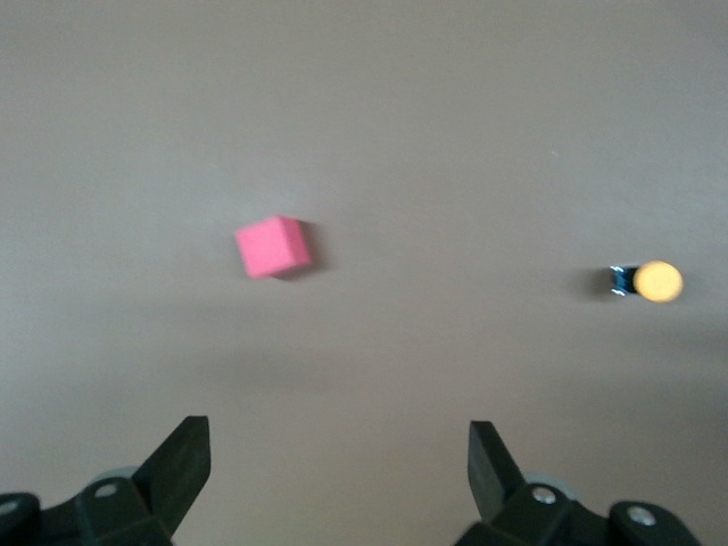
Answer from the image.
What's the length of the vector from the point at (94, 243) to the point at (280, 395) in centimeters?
35.2
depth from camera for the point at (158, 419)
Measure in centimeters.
63.1
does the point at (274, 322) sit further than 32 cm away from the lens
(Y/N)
Y
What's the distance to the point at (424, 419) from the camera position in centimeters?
55.0
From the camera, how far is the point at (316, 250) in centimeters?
56.8
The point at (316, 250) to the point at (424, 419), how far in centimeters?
25.2
